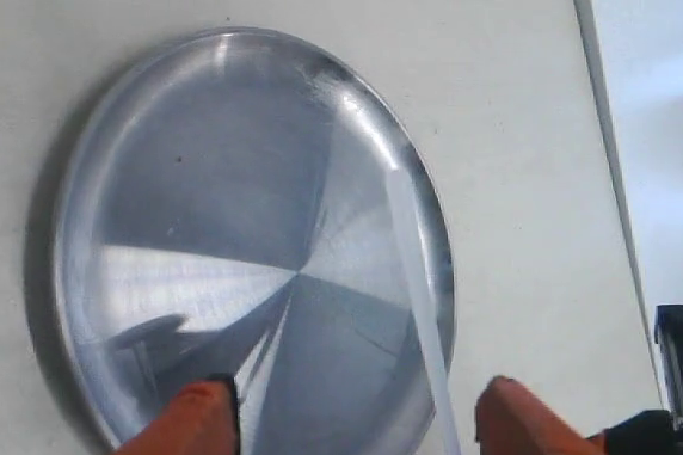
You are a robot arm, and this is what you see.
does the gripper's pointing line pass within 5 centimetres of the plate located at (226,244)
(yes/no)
No
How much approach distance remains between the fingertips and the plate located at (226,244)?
7.0 inches or so.
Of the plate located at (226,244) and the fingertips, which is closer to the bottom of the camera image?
The fingertips are closer to the bottom edge than the plate located at (226,244).
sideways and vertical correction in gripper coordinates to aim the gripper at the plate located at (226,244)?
It's 2.7 inches left and 0.9 inches down.
